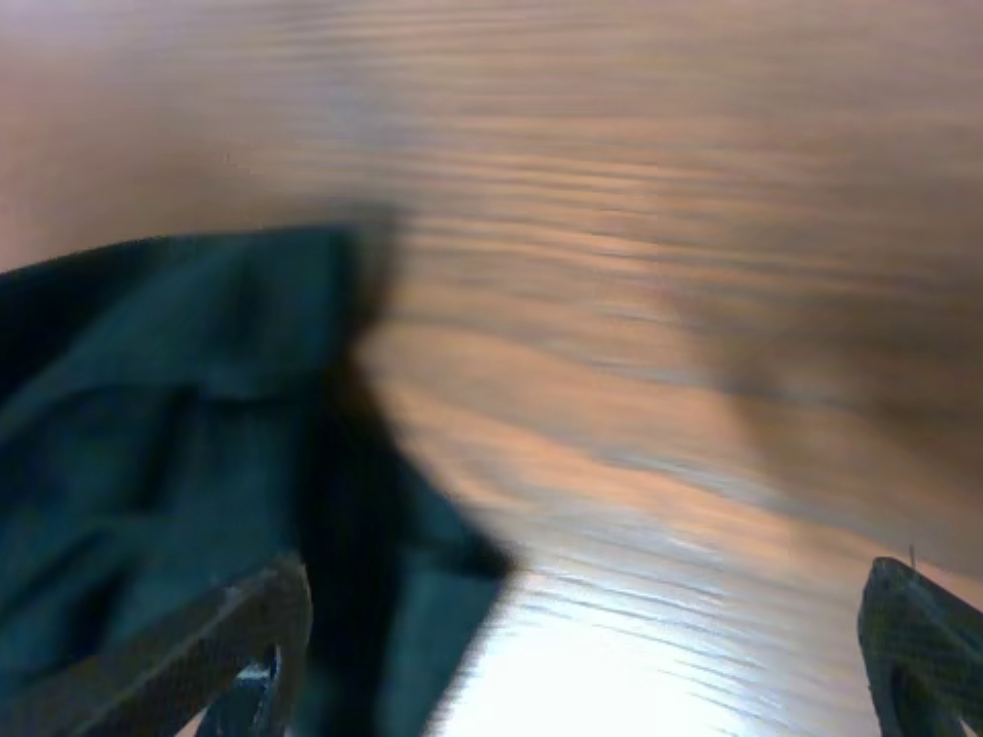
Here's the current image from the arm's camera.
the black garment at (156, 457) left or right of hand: left
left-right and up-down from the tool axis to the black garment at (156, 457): left: 0.148 meters; down: 0.052 meters
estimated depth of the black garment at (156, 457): 0.227 meters
